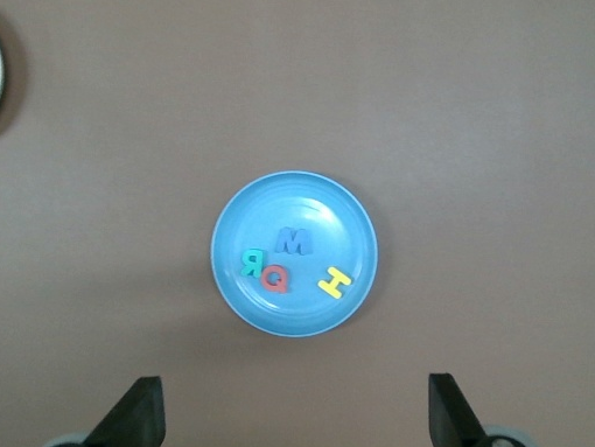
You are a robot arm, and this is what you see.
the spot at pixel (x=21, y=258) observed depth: 60 centimeters
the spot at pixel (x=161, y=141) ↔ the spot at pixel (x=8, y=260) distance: 25 centimeters
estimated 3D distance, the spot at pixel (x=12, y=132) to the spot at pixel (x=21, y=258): 16 centimeters
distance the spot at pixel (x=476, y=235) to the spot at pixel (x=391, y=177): 12 centimeters
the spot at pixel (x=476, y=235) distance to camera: 54 centimeters
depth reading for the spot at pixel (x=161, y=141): 57 centimeters
